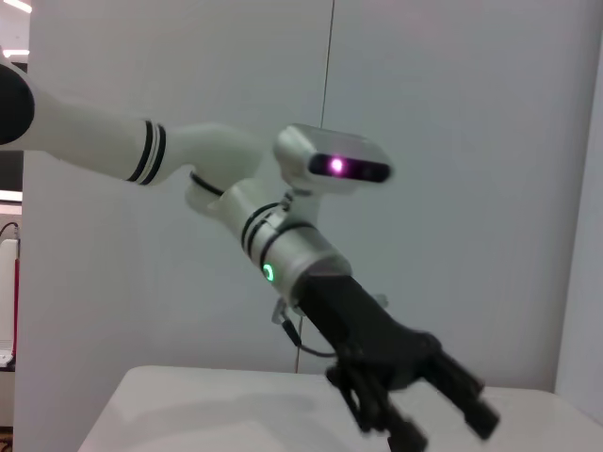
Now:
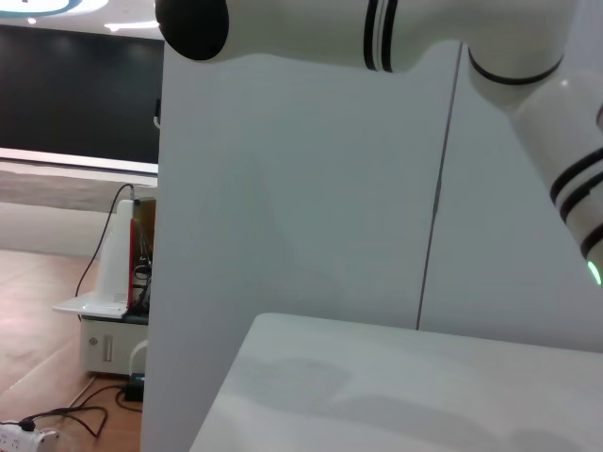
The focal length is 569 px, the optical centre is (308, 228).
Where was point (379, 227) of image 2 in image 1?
[255, 273]
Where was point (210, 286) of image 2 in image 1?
[80, 341]
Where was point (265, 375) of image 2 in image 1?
[124, 439]
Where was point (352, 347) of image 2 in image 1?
[224, 399]
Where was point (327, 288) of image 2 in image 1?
[204, 337]
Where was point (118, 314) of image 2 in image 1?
[3, 363]
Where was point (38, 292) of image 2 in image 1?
out of view
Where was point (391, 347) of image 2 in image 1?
[264, 395]
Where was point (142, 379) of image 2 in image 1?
hidden
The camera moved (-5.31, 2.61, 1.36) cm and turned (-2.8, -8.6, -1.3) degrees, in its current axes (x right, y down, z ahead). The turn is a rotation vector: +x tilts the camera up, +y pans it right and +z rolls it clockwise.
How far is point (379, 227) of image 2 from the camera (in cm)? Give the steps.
In image 1: (255, 273)
Lens distortion: small
Without the rotation = (255, 273) rotated by (2.8, 8.6, 1.3) degrees = (340, 245)
Disparity in x = 340 - 379 = -39 px
Pixels from centre = 340 - 308 = 32 px
Depth = (focal length × move right - pixels from centre × move ahead) / disparity = (569 × (-5.31) - 32 × 1.36) / (-39) = (-3021.39 - 43.52) / (-39) = -3064.91 / (-39) = 78.6 cm
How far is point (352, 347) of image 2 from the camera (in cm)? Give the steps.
In image 1: (224, 399)
Lens distortion: small
Without the rotation = (224, 399) rotated by (2.8, 8.6, 1.3) degrees = (307, 366)
Disparity in x = 307 - 352 = -45 px
Pixels from centre = 307 - 308 = -1 px
Depth = (focal length × move right - pixels from centre × move ahead) / disparity = (569 × (-5.31) - (-1) × 1.36) / (-45) = (-3021.39 - (-1.36)) / (-45) = -3020.03 / (-45) = 67.1 cm
